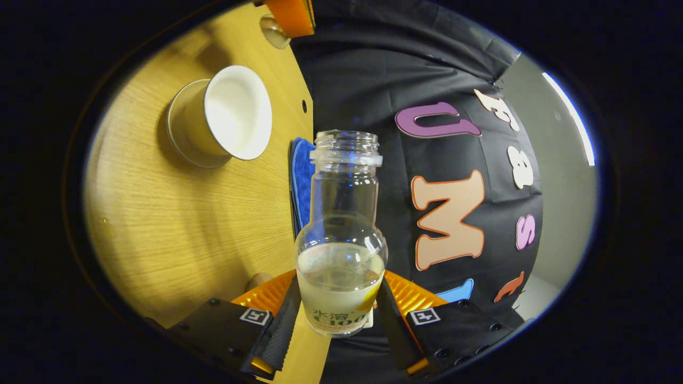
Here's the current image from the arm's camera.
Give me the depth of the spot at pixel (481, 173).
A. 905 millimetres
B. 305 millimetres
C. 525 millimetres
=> C.
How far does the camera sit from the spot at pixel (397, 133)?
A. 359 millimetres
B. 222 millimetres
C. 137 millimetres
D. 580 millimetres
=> D.
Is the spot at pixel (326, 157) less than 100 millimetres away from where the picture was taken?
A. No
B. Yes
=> B.
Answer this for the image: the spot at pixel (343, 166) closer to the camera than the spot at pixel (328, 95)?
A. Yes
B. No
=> A.
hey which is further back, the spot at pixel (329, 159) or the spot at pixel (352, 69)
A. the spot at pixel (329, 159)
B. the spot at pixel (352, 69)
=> B.
